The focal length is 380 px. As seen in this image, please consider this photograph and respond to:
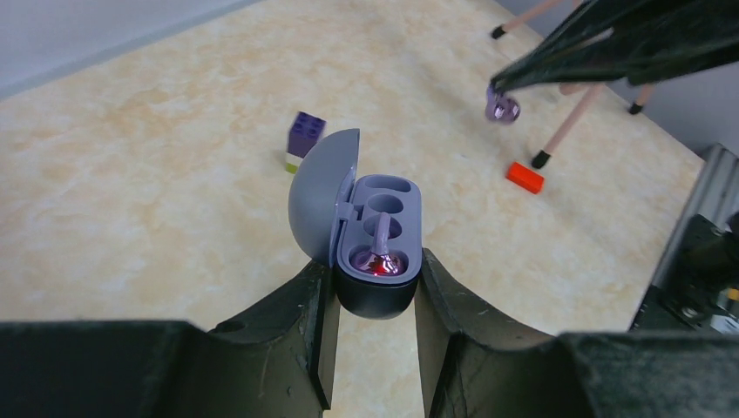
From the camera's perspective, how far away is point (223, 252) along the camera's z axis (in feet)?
1.301

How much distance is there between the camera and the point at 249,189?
17.22 inches

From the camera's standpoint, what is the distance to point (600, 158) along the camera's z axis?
1.987 ft

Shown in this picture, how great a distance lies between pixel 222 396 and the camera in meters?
0.047

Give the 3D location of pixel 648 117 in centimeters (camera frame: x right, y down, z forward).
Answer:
(54.7, -18.4, 74.5)

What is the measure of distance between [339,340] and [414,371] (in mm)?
84

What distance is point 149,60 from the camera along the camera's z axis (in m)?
0.488

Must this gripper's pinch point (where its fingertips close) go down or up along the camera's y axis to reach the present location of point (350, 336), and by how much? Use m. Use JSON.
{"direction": "down", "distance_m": 0.112}

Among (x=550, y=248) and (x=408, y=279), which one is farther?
(x=550, y=248)

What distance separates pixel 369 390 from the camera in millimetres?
368

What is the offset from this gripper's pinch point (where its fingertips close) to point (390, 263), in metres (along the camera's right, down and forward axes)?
(0.005, -0.003, -0.034)

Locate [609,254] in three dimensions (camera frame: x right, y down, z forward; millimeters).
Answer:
(324, 63, 518)

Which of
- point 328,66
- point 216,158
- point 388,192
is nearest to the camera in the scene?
point 388,192

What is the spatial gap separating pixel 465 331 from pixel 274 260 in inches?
14.09

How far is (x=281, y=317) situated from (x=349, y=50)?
57.4cm

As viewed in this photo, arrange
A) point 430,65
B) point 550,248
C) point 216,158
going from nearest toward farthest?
1. point 216,158
2. point 550,248
3. point 430,65

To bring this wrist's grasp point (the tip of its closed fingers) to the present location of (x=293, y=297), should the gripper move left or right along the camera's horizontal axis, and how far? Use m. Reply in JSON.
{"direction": "left", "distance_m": 0.020}

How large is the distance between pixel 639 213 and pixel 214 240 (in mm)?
598

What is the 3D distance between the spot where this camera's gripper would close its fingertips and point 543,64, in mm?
147

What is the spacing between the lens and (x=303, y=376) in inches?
3.15

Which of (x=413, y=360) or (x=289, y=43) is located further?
(x=289, y=43)

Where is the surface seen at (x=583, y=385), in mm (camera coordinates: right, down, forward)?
(20, 17, 35)

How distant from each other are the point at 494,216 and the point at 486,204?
20 millimetres

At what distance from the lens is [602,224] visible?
0.541m

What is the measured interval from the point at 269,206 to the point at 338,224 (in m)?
0.330

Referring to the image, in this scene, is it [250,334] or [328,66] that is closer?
[250,334]

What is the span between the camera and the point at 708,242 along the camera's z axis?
1.684 ft
